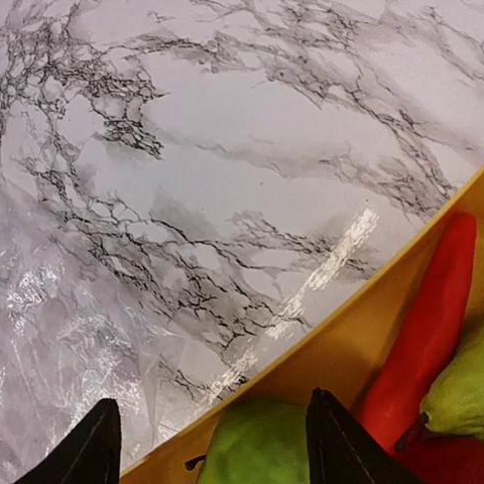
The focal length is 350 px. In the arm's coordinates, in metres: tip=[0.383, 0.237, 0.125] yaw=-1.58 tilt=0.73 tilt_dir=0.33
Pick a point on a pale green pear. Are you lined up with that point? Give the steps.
Pale green pear: pixel (482, 397)
Going straight down, the gripper lands at: (262, 363)
Offset right in the image ≈ 0.104 m
Offset up in the image ≈ -0.012 m
Image right, in the arm's axes = (cos(yaw), sin(yaw)) = (cos(-1.58), sin(-1.58)) = (-0.009, -1.000)
Image up, in the arm's axes = (-sin(yaw), cos(yaw)) = (1.000, -0.009)
Move = offset right × image right + offset up × image up = 0.104 × (-0.009, -1.000) + (-0.012) × (1.000, -0.009) = (-0.013, -0.104) m
New position = tip + move = (0.383, 0.237) + (-0.013, -0.104) = (0.370, 0.133) m
Distance to move = √((-0.013)² + (-0.104)²) = 0.105 m
Lined up (within 0.02 m)? 0.105 ≥ 0.02, so no
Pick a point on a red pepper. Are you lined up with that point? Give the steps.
Red pepper: pixel (427, 342)
Going straight down, the gripper lands at: (262, 363)
Offset right in the image ≈ 0.088 m
Offset up in the image ≈ 0.011 m
Image right, in the arm's axes = (cos(yaw), sin(yaw)) = (cos(-1.58), sin(-1.58)) = (-0.009, -1.000)
Image up, in the arm's axes = (-sin(yaw), cos(yaw)) = (1.000, -0.009)
Move = offset right × image right + offset up × image up = 0.088 × (-0.009, -1.000) + 0.011 × (1.000, -0.009) = (0.010, -0.088) m
New position = tip + move = (0.383, 0.237) + (0.010, -0.088) = (0.393, 0.149) m
Distance to move = √(0.010² + (-0.088)²) = 0.089 m
Lined up (within 0.02 m)? 0.089 ≥ 0.02, so no
